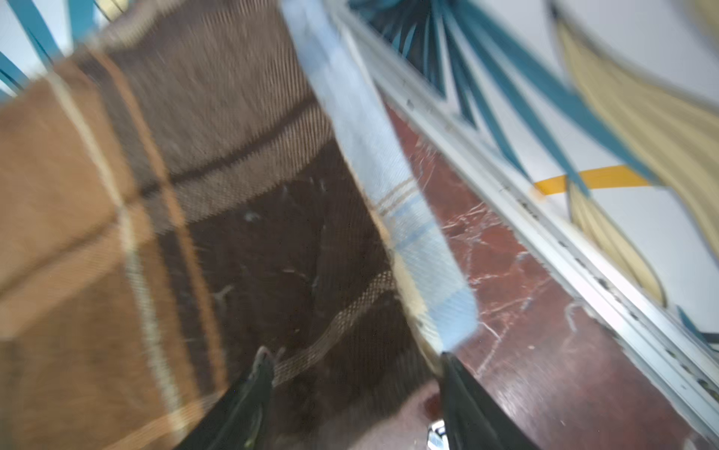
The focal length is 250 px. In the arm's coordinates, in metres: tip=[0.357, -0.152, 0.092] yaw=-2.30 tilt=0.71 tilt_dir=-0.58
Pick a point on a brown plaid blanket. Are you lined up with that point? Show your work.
Brown plaid blanket: pixel (191, 246)
Going straight down, the gripper lands at: (361, 349)
Error right in the picture ≈ -0.093 m
Error up in the picture ≈ 0.047 m
Picture right, in the arm's axes = (cos(yaw), sin(yaw)) = (cos(-2.30), sin(-2.30)) = (-0.666, -0.746)
Picture up, in the arm's axes = (-sin(yaw), cos(yaw)) = (0.746, -0.666)
Move = error right × picture right + error up × picture up = -0.093 × (-0.666, -0.746) + 0.047 × (0.746, -0.666) = (0.097, 0.038) m
New position = tip + move = (0.357, -0.152) + (0.097, 0.038) = (0.454, -0.114) m
Distance to move = √(0.097² + 0.038²) = 0.104 m
Lined up (within 0.02 m)? 0.104 ≥ 0.02, so no
